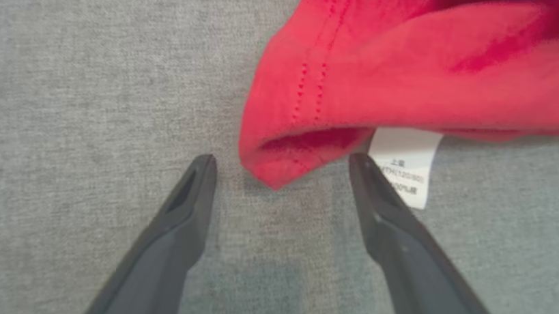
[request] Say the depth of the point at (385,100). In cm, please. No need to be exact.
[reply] Maybe 9 cm.
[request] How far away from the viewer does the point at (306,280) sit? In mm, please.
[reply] It's roughly 112 mm from the lens.
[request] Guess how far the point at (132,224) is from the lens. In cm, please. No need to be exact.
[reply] The point at (132,224) sits about 11 cm away.
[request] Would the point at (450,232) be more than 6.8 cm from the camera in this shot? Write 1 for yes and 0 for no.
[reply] 1
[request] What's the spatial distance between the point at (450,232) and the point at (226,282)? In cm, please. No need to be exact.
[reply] About 8 cm, straight-line.
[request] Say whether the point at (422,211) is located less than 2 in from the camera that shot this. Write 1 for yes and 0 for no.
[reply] 0
